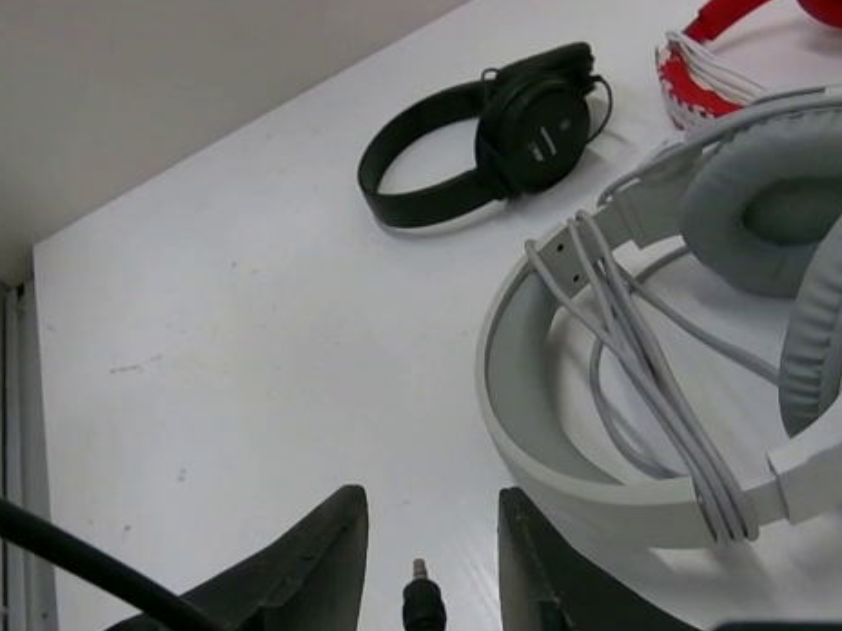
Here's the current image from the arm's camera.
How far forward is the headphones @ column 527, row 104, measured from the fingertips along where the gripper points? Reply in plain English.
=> Close to 32.5 centimeters.
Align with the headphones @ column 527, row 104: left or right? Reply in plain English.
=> right
